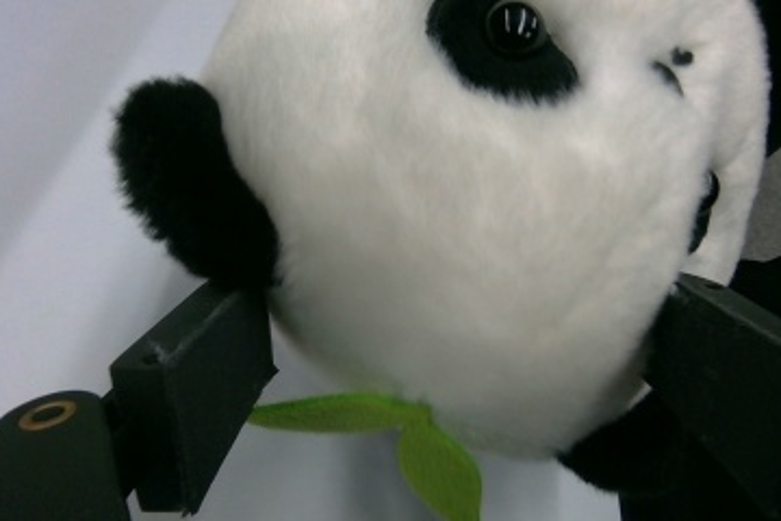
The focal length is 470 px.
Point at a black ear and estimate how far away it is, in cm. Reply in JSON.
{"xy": [202, 211], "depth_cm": 7.5}
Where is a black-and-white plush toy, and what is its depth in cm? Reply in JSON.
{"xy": [487, 155], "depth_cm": 7.7}
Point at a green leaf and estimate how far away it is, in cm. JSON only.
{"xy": [341, 413], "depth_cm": 9.1}
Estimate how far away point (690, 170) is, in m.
0.084
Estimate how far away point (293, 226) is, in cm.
7.7
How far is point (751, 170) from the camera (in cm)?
10.1
